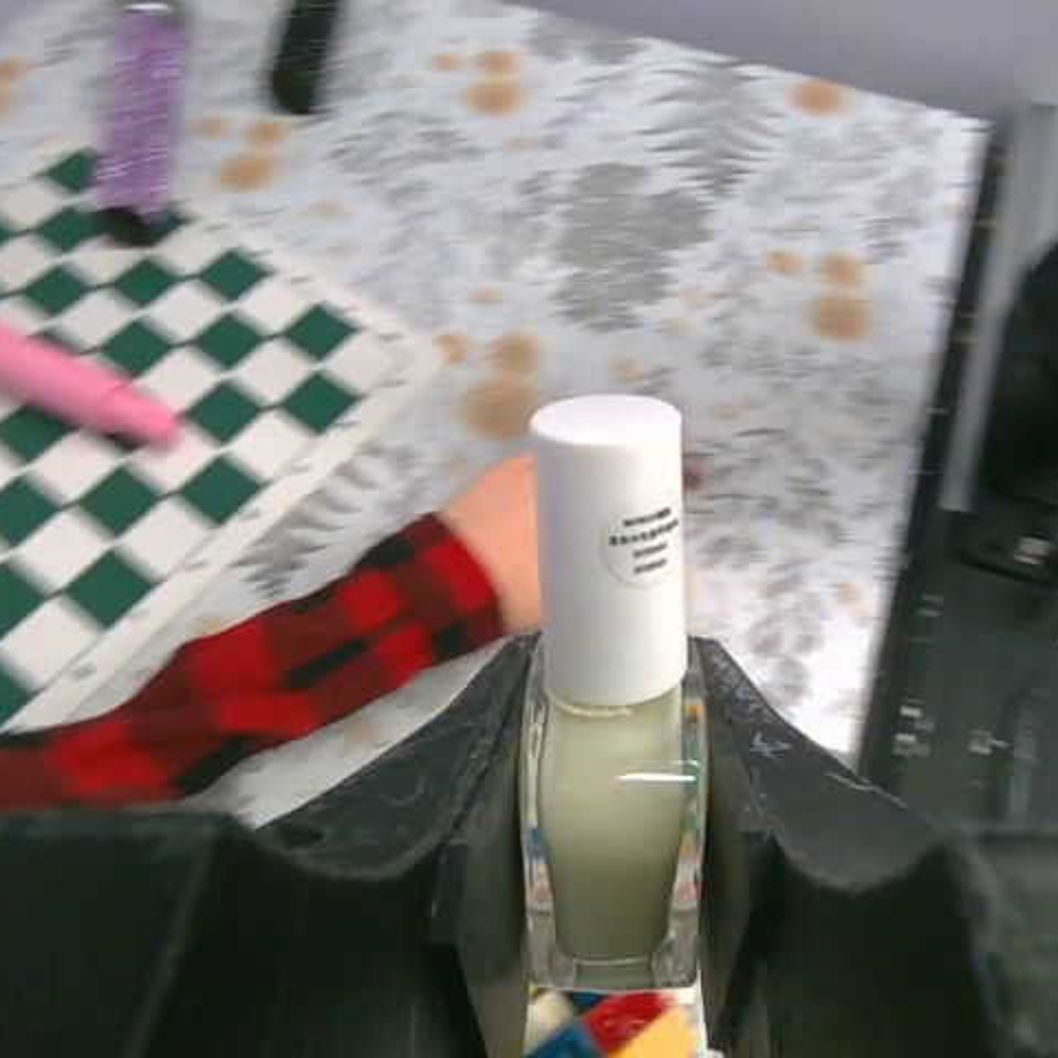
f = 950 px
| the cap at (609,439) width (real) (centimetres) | 1.5 |
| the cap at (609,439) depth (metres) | 0.092 |
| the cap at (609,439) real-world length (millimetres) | 33 |
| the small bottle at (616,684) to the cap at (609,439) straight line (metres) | 0.027 |
